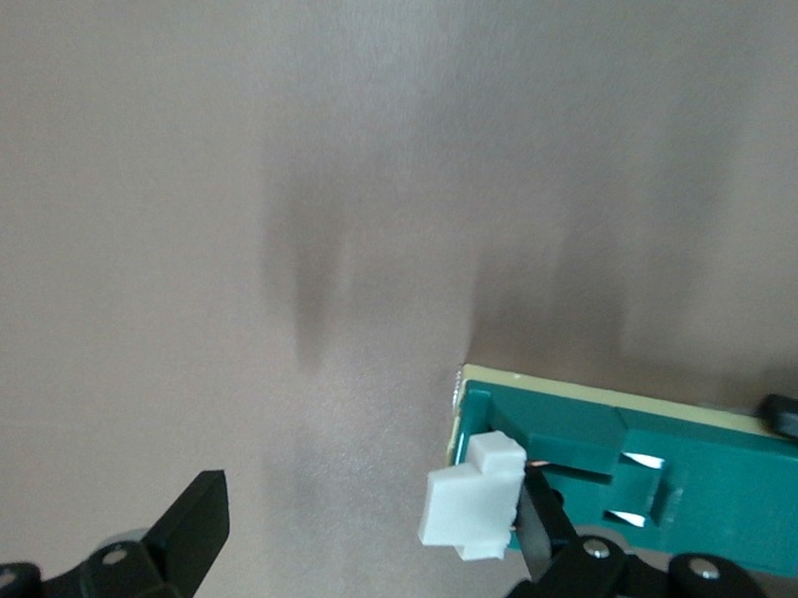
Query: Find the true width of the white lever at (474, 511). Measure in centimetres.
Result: I'd put it at 2.6 centimetres.
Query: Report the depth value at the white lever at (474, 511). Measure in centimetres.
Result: Roughly 13.7 centimetres.
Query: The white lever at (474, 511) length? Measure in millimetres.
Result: Maybe 38 millimetres.
